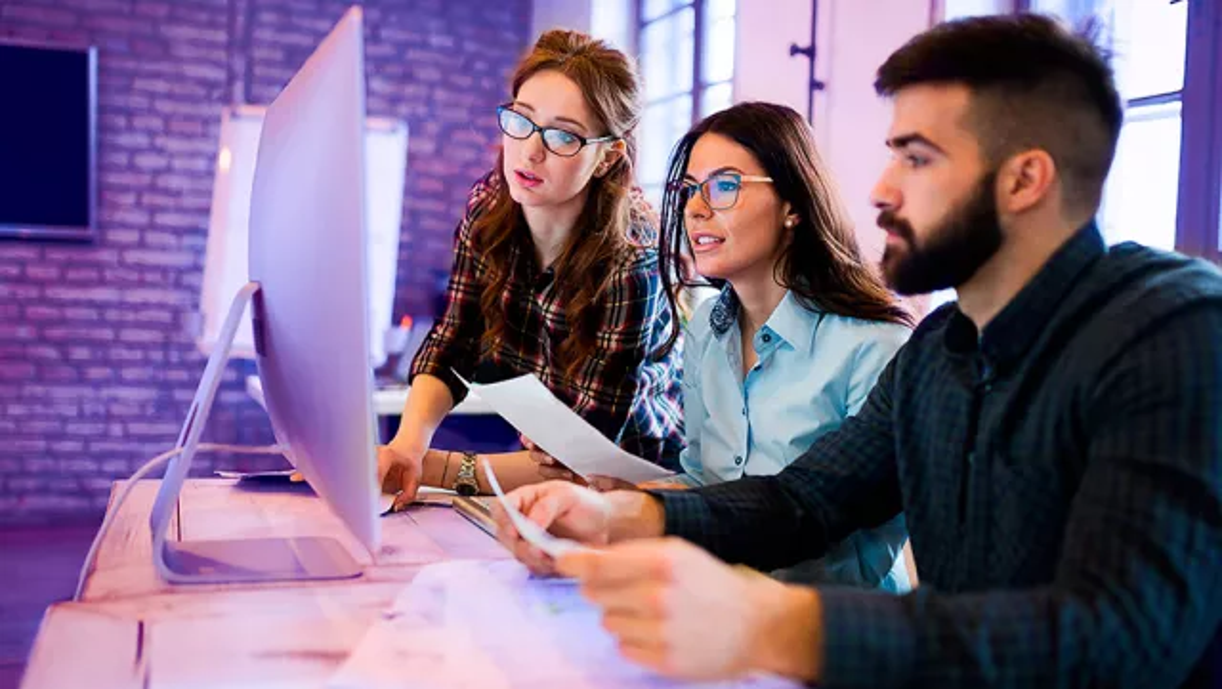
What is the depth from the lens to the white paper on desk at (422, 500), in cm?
162.3
